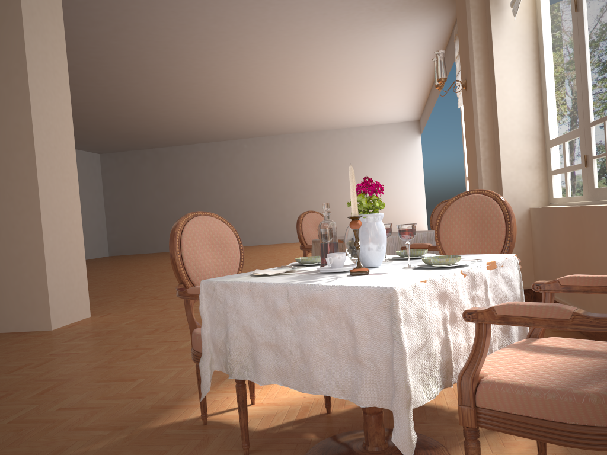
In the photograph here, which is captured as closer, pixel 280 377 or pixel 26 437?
pixel 280 377

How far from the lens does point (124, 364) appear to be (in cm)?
343

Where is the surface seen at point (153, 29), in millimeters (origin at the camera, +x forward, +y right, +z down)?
(8250, -2349, -3203)

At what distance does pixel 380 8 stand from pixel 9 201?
19.6 feet

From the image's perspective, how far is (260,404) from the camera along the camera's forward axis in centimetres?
248

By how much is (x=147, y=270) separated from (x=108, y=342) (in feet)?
24.9

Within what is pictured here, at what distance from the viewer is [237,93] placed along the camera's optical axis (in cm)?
1267

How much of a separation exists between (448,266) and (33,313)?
4.59m

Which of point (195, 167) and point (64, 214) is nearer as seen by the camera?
point (64, 214)

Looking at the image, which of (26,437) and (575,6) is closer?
(26,437)

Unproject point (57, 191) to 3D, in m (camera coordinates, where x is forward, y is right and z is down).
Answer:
(5.17, -2.42, -0.42)

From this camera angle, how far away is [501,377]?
1282 mm

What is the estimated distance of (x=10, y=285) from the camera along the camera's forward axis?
4984 millimetres

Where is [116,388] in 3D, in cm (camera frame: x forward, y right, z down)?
(291, -104, 86)

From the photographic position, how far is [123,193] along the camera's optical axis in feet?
66.9

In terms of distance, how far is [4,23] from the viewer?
4.88 metres

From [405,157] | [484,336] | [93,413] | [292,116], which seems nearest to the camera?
[484,336]

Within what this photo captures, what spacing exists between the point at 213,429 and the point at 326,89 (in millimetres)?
11700

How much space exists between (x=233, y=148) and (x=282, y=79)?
27.0ft

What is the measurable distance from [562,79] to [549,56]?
1.10 ft

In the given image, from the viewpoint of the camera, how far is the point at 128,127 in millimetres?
15767

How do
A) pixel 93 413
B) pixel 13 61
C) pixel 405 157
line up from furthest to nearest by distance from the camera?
pixel 405 157, pixel 13 61, pixel 93 413

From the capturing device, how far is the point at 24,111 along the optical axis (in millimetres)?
4887
